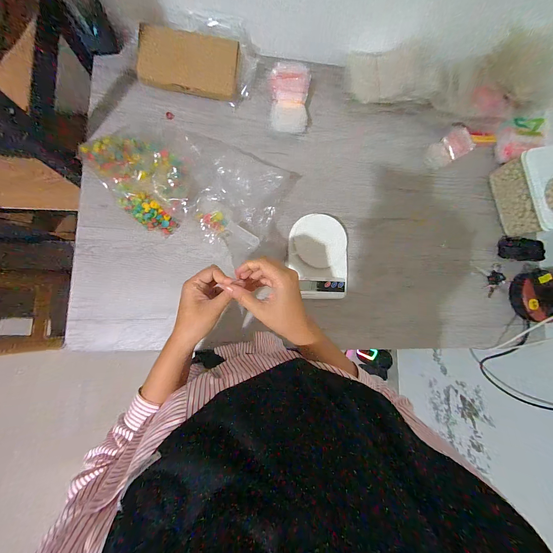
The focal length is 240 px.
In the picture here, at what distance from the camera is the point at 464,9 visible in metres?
0.465

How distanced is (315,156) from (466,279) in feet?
1.691

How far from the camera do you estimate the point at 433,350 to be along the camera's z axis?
0.972 metres

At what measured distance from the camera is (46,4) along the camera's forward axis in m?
0.426

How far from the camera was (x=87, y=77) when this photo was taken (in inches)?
20.52

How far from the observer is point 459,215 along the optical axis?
625 mm

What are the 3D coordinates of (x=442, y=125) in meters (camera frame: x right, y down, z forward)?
(0.391, -0.356, 0.572)

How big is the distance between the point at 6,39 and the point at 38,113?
10.5 cm

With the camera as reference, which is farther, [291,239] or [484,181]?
[484,181]

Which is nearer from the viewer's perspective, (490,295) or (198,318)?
(198,318)

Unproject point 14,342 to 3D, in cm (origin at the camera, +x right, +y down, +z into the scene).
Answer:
(-56.5, 14.3, 52.2)

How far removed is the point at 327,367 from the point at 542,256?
2.239 ft

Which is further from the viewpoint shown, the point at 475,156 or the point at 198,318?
the point at 475,156

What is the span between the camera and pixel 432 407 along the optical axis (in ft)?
3.210

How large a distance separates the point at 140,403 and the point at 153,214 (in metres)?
0.322

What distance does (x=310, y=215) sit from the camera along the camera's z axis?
513mm

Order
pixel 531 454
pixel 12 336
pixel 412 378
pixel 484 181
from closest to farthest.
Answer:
pixel 12 336 → pixel 484 181 → pixel 531 454 → pixel 412 378

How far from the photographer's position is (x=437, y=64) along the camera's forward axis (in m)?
0.526

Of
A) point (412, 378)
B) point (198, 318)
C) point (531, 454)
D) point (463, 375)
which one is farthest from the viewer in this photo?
point (412, 378)

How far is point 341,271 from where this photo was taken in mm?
526

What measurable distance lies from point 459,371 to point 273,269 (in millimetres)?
942

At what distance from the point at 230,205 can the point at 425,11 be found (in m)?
0.545

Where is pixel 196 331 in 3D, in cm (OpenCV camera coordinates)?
(-10.0, 6.8, 30.2)
